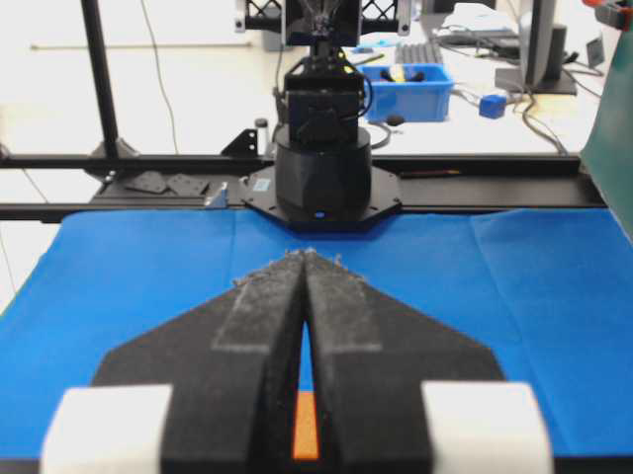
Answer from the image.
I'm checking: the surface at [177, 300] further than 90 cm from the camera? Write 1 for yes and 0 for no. 0
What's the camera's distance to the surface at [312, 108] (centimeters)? Approx. 68.5 cm.
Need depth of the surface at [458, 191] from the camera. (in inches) Approx. 34.2 in.
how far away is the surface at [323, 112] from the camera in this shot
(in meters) Approx. 0.686 m.
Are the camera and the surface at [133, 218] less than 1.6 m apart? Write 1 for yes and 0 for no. 1
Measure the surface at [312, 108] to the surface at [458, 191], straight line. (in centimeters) Approx. 27.9 cm.
